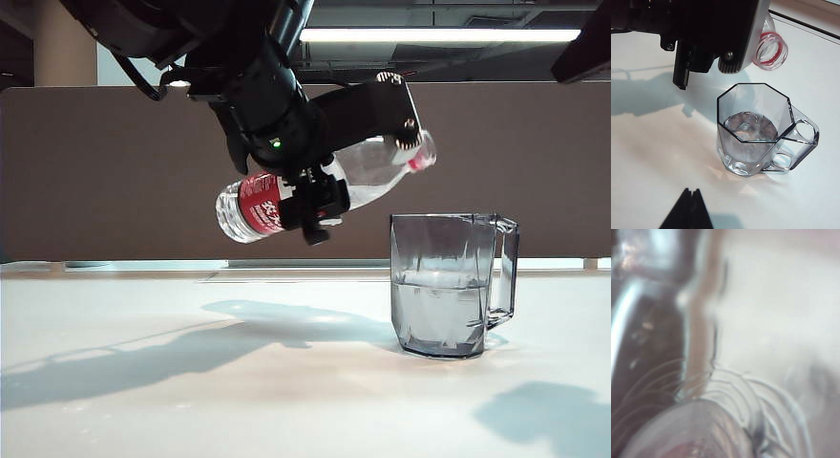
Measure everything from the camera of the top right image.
Is the smoky faceted mug located at (754, 128) at a distance of less than 40 cm from the tips of the gripper fingers? Write 1 for yes and 0 for no. 1
